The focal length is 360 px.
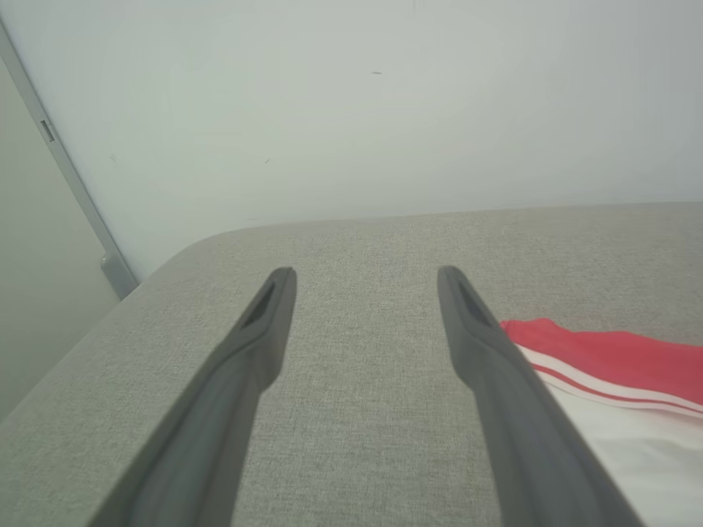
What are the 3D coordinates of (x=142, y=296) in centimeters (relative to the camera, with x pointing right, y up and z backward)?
(-23.5, -3.7, -41.9)

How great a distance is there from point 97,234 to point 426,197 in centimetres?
69.6

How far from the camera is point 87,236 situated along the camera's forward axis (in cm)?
76.8

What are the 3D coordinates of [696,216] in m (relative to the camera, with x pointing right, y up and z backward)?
(0.373, 0.051, -0.342)

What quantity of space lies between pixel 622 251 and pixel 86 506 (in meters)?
0.445

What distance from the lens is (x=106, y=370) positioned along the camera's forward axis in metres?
0.315

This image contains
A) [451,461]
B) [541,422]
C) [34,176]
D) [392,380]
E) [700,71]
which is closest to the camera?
[541,422]

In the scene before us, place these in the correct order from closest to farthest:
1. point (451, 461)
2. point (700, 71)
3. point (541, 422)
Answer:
point (541, 422) < point (451, 461) < point (700, 71)

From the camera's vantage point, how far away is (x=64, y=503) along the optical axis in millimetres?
219

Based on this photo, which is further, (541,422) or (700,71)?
(700,71)

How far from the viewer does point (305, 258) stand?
0.404 meters

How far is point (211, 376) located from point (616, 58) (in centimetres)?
63.0

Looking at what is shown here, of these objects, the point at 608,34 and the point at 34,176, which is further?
the point at 34,176

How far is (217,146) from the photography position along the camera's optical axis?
65.2 cm

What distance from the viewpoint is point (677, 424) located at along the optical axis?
16.3 cm

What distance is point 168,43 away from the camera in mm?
569

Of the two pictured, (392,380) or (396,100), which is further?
(396,100)

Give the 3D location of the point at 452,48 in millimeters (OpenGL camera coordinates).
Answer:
(146, 311, -489)

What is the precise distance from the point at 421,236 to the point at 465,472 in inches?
10.22

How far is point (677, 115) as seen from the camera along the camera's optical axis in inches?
18.38

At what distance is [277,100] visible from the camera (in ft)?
1.914

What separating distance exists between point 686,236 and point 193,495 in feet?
1.432

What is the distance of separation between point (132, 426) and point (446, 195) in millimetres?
527
